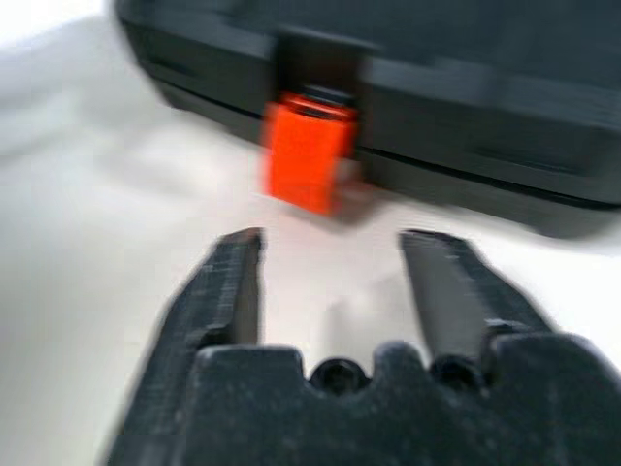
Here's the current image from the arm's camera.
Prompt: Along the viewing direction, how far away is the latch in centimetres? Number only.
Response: 13.1

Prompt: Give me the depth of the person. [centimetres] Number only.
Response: No person in view

